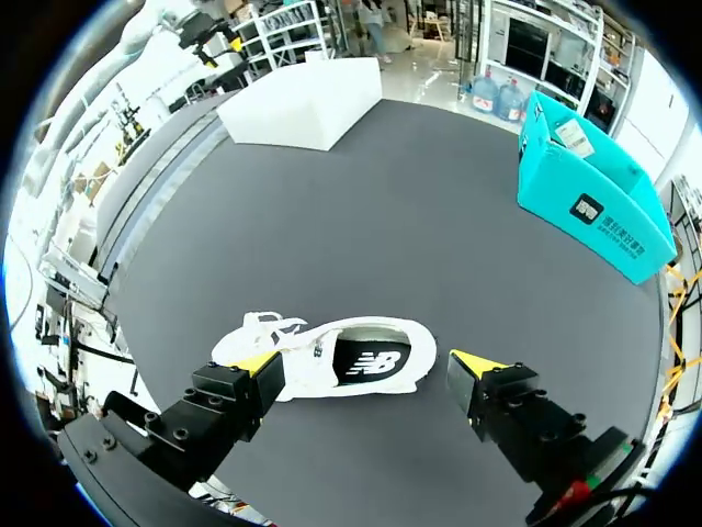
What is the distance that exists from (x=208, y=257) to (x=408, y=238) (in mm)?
386

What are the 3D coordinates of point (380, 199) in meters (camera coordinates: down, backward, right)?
(-0.123, -0.387, 0.023)

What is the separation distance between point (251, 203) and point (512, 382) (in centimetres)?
50.1

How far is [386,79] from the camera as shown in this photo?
2.290 metres

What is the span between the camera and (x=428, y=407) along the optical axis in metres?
0.248

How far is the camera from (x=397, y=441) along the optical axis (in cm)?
23.3

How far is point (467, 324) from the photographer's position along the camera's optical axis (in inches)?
11.28

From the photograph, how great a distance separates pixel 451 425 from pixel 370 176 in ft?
1.417

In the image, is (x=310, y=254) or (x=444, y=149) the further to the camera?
(x=444, y=149)

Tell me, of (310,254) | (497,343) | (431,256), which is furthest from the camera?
(310,254)

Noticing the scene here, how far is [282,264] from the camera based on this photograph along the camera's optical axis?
35.7 cm

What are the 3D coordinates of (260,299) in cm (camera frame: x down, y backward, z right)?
(4.6, -33.6, -16.9)

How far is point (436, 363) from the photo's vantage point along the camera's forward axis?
0.890 ft

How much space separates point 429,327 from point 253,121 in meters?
0.599

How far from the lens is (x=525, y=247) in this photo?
32.0 centimetres

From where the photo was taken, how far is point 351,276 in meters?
0.335

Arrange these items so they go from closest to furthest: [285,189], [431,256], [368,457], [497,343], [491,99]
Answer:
1. [368,457]
2. [497,343]
3. [431,256]
4. [285,189]
5. [491,99]

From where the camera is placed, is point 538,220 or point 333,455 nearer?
point 333,455

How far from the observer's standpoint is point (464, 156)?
41.8 centimetres

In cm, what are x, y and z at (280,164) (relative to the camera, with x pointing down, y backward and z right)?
(-24.7, -46.9, -20.2)

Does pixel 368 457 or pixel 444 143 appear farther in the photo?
pixel 444 143

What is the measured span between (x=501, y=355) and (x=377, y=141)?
48.0 cm

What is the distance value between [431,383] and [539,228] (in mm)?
328
